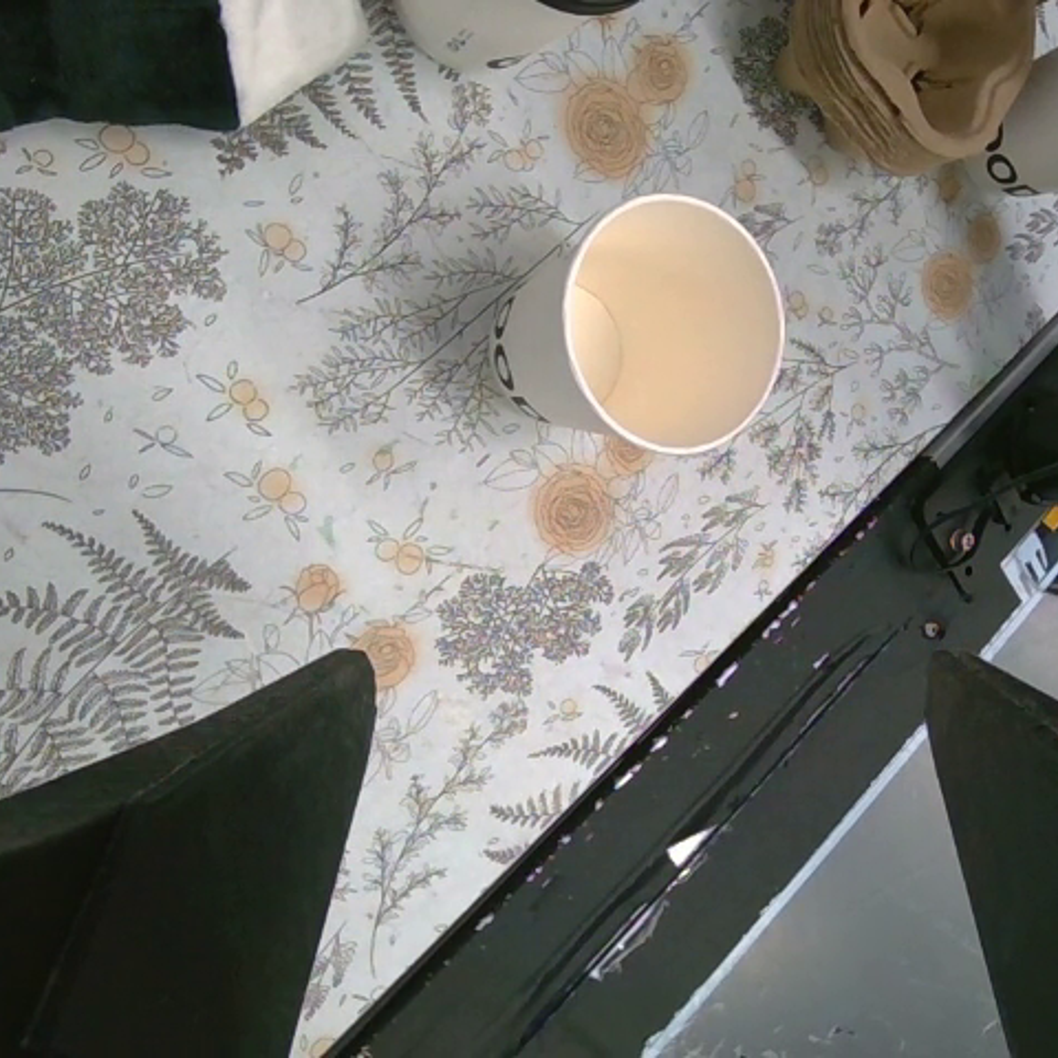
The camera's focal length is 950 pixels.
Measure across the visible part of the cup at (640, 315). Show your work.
Actual span ≈ 9.5 cm
Edges: (526, 284), (781, 354)
Span in pixels = √((781 − 526)² + (354 − 284)²) = 264 px
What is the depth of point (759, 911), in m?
0.502
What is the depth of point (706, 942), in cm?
48.6
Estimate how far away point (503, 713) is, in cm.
42.4
